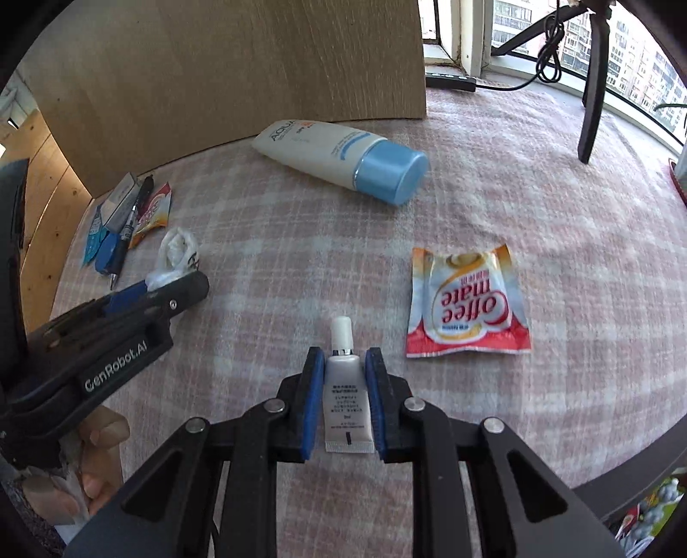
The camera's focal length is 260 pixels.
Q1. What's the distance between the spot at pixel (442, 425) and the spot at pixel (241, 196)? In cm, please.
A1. approximately 19.3 cm

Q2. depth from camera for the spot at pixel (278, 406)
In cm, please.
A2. approximately 7.8 cm

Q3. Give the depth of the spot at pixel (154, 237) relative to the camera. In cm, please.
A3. approximately 19.6 cm

